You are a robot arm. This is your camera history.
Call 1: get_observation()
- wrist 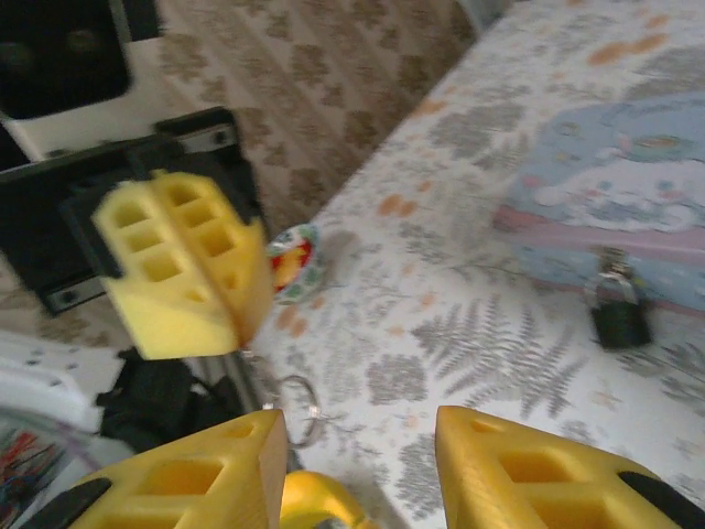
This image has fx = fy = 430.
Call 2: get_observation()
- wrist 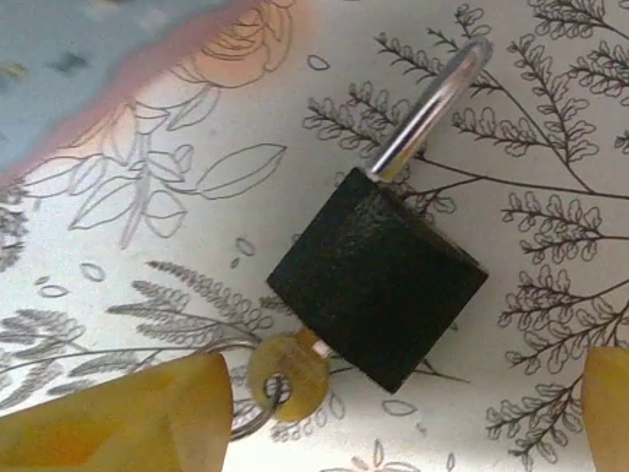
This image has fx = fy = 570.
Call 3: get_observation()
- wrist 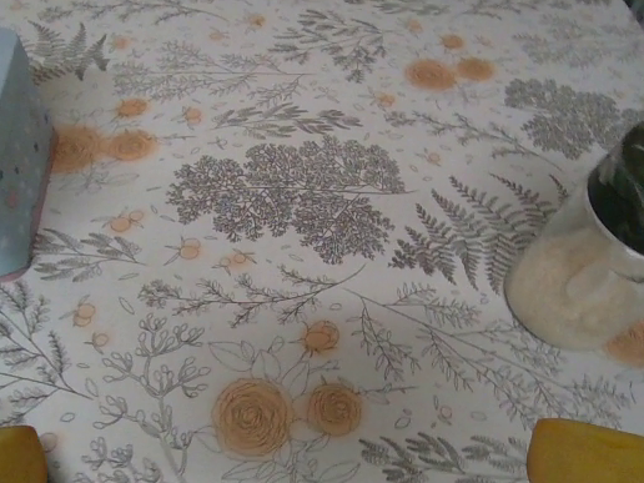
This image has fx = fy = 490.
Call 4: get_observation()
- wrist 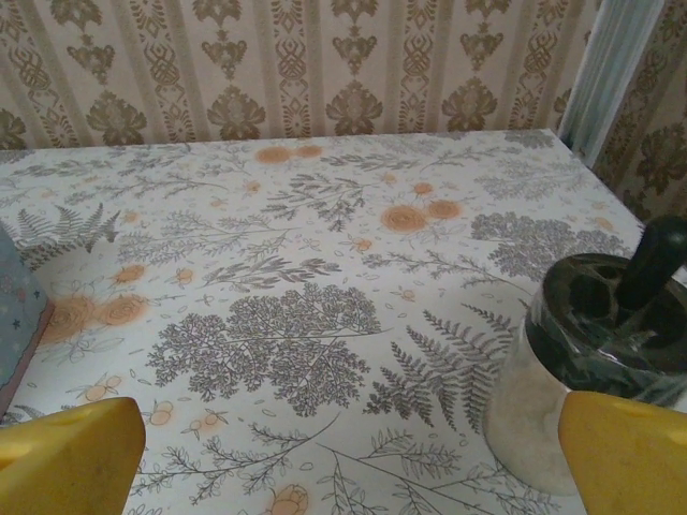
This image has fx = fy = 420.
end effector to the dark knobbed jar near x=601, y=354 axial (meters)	0.046
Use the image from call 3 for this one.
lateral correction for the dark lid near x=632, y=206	right
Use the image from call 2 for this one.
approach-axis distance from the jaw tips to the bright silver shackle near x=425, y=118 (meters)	0.036
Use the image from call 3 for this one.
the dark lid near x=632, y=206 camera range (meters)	0.190
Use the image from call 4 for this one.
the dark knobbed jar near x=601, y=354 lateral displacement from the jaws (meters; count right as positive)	0.088
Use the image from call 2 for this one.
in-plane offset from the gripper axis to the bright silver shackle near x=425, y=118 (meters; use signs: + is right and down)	[0.004, -0.033]
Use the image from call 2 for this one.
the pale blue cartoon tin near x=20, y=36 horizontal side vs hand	left
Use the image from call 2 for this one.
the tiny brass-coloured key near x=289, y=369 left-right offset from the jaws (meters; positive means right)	-0.023
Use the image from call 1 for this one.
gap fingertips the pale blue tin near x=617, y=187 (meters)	0.261
